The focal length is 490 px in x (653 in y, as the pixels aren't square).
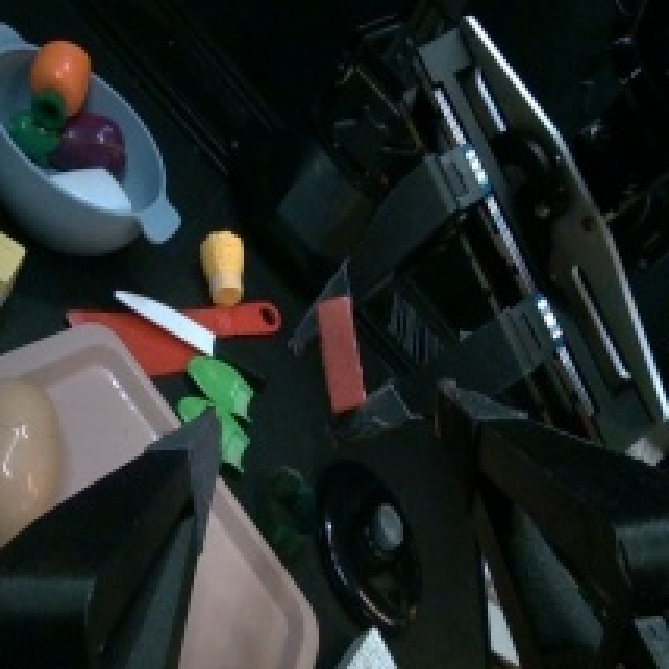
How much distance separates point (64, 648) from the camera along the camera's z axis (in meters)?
0.068

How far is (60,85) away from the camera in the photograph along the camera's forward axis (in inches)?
12.95

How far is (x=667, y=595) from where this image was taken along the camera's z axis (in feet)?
0.242

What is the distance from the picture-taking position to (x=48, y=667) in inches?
2.67

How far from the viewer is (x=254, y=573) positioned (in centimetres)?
31.6

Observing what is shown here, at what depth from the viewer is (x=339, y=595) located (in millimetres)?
355

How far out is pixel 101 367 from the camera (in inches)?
12.15

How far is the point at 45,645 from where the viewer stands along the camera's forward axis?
0.222ft
